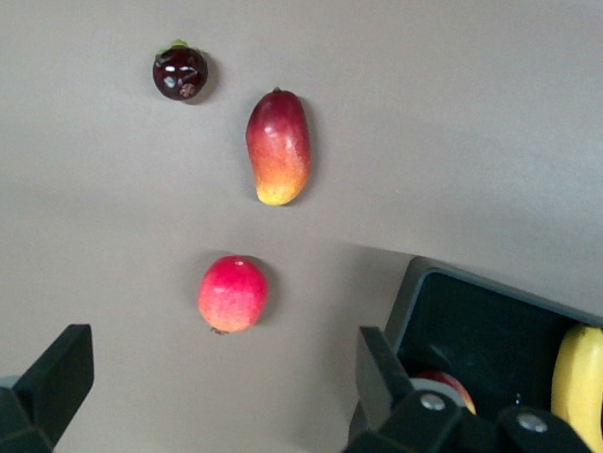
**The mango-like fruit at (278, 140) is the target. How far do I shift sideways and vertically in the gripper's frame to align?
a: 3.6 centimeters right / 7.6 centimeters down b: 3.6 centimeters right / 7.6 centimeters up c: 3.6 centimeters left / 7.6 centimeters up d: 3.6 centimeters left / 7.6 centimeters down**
b

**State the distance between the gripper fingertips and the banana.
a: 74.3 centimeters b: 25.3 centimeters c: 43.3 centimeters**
c

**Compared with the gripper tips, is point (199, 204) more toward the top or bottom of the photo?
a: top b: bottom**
a

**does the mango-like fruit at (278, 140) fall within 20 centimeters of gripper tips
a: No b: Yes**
a

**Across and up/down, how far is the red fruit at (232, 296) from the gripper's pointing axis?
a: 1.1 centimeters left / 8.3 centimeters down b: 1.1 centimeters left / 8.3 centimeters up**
a

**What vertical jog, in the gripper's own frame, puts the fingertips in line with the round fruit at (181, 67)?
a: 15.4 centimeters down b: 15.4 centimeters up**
b

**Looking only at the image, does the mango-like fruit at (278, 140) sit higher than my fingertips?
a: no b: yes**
b

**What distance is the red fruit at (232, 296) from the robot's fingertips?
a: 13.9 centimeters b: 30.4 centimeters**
b

